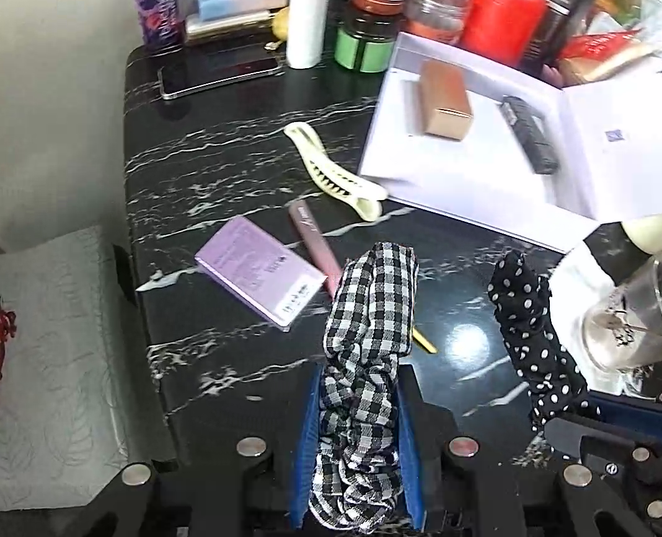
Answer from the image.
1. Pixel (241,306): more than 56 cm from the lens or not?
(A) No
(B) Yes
(A)
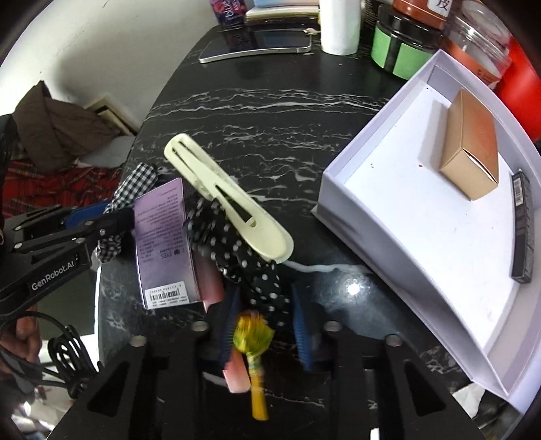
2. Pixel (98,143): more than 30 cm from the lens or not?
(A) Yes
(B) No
(A)
